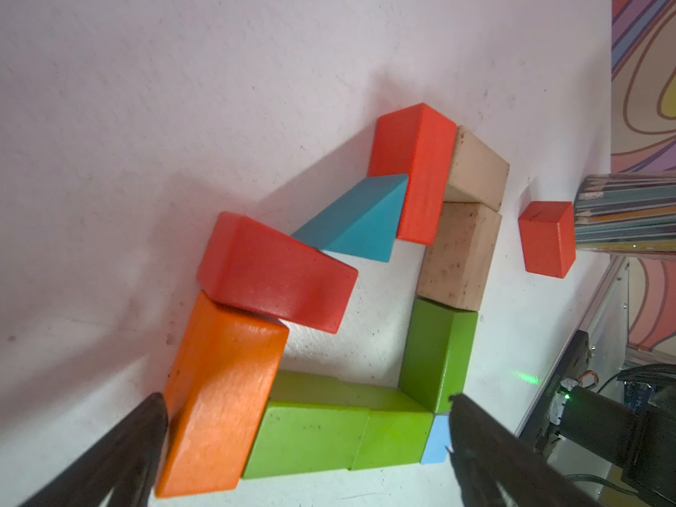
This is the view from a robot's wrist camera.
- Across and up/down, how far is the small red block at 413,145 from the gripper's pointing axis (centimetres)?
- 5.1 centimetres to the right, 6.9 centimetres up
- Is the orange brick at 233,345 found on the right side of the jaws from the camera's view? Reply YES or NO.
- NO
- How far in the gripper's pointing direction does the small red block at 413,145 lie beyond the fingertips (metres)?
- roughly 0.076 metres
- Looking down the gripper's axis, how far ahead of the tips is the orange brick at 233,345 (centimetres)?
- roughly 1.1 centimetres
